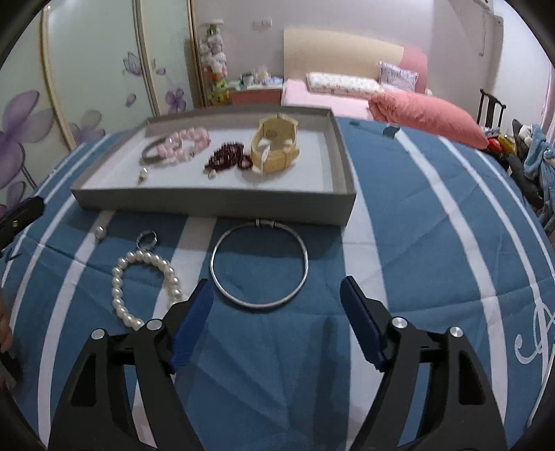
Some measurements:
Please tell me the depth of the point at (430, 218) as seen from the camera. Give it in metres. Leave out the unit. 0.174
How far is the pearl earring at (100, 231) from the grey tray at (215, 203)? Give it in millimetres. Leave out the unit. 131
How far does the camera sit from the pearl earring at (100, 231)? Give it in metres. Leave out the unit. 0.160
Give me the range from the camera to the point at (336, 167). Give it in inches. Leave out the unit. 8.5
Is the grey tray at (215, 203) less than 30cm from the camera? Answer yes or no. Yes
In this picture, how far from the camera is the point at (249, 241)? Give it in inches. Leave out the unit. 6.4
